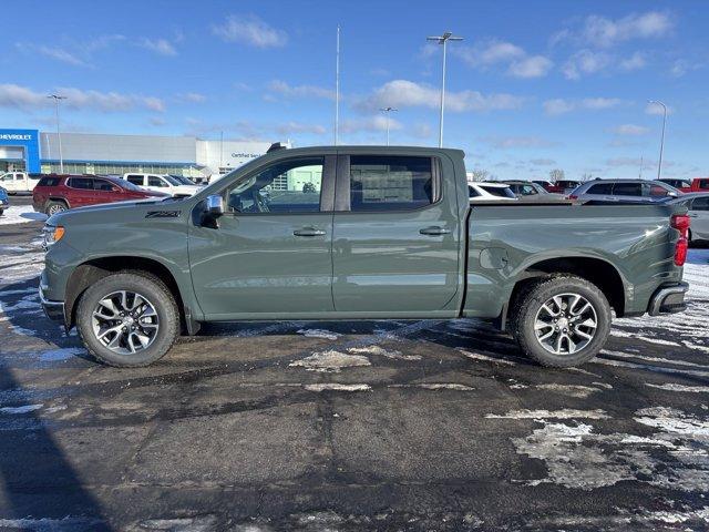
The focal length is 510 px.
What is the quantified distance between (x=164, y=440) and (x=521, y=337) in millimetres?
3111

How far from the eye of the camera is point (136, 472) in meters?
2.99

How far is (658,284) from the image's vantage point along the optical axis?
460 cm

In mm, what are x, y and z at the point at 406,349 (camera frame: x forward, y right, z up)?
(5219, 530, -861)

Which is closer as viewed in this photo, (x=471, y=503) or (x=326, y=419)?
(x=471, y=503)

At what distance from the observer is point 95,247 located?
4.40m

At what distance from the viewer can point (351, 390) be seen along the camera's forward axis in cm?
418

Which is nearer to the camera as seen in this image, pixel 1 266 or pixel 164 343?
pixel 164 343

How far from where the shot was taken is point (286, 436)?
135 inches

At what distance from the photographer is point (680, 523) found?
2.54 m

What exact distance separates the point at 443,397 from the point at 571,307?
1550 millimetres

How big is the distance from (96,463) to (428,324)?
13.1 ft

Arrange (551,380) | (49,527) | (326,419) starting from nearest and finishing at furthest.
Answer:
1. (49,527)
2. (326,419)
3. (551,380)

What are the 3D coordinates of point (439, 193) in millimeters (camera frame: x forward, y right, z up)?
(4531, 757, 648)

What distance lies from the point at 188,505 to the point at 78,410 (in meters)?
1.63

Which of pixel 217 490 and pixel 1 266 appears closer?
pixel 217 490

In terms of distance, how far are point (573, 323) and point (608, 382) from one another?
0.59 metres

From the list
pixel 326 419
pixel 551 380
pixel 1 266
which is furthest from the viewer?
pixel 1 266

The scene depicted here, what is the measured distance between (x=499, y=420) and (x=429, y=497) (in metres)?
1.14

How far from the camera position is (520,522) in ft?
8.40

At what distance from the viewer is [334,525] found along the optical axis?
253cm

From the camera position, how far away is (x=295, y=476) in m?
2.96

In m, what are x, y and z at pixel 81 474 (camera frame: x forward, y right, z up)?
(2.96, -1.59, -1.22)
